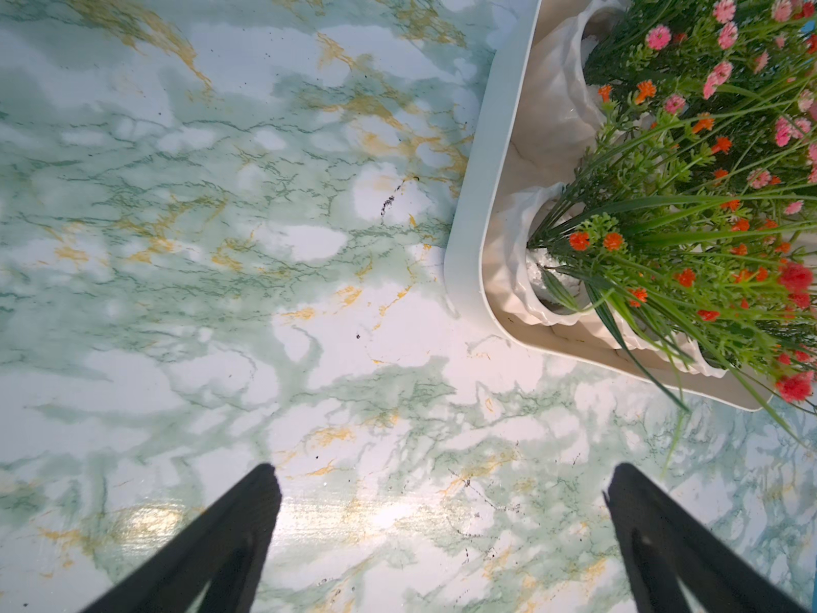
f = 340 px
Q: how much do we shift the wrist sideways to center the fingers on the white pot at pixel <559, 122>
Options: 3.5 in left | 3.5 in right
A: 3.5 in right
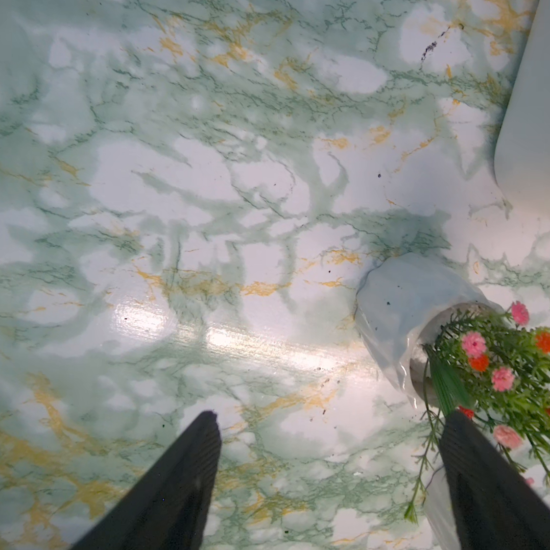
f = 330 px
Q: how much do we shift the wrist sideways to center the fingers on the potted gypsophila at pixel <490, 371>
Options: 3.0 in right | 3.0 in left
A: 3.0 in right
